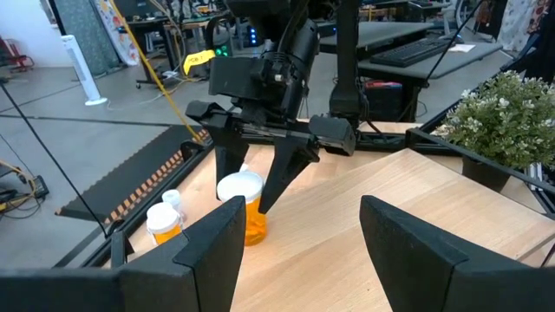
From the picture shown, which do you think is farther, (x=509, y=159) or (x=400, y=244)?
(x=509, y=159)

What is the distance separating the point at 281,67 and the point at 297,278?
0.616ft

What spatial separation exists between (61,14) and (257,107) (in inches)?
225.52

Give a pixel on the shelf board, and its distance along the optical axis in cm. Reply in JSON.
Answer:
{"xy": [348, 226], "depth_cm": 30.2}

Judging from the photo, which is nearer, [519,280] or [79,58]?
[519,280]

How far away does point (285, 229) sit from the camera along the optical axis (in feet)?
1.004

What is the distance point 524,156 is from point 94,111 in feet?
15.205

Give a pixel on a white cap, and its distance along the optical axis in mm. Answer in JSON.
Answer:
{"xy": [240, 185], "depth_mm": 270}

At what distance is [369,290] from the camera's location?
23.5cm

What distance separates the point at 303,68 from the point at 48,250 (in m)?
2.142

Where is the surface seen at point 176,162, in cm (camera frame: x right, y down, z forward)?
(-90.4, 3.5, 245.7)

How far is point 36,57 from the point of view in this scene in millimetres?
5323

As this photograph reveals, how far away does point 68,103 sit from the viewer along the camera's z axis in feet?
14.241

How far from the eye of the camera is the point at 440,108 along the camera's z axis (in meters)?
2.918

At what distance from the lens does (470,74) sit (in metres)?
3.711

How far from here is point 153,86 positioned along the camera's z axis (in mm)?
4756

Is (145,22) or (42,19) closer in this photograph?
(145,22)

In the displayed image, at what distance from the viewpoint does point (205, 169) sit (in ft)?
2.317

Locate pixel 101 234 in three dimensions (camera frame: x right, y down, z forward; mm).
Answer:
(-1155, 494, 1807)
